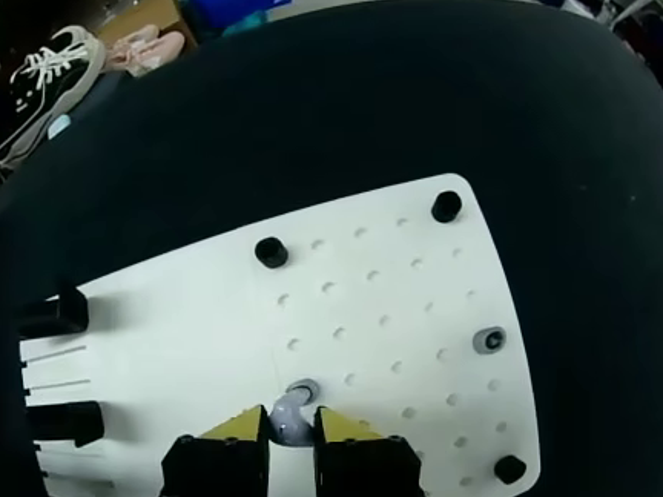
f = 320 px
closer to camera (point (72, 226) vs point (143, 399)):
Point (143, 399)
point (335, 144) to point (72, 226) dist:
19 centimetres
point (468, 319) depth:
13 centimetres
